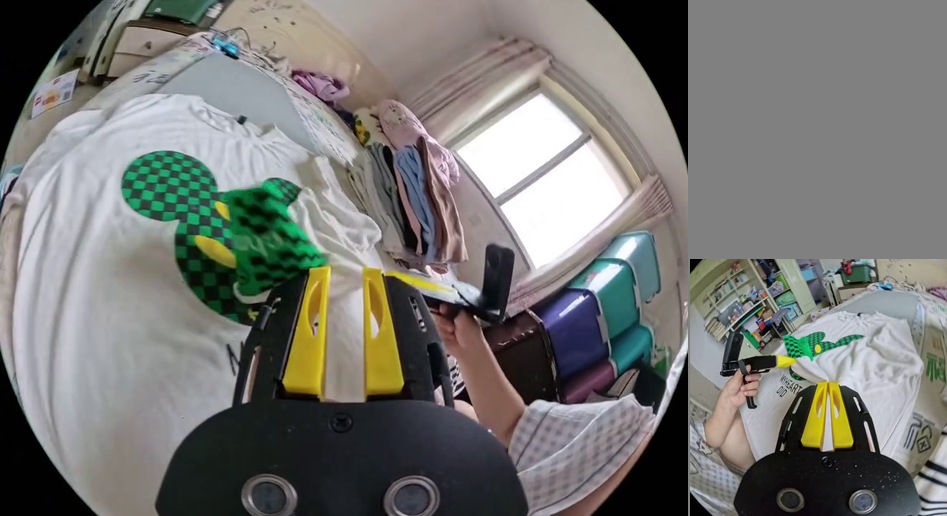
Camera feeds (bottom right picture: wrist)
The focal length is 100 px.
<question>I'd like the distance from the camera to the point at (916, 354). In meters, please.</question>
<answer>0.172m from the camera.</answer>
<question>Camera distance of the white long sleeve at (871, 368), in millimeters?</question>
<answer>Its depth is about 214mm.</answer>
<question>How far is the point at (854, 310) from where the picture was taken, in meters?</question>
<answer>Approximately 0.443m.</answer>
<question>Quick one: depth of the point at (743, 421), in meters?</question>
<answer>Around 0.301m.</answer>
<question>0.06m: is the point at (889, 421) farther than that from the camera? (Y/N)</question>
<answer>Y</answer>
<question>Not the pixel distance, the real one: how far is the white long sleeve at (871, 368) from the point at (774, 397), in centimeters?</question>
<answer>About 28.2cm, straight-line.</answer>
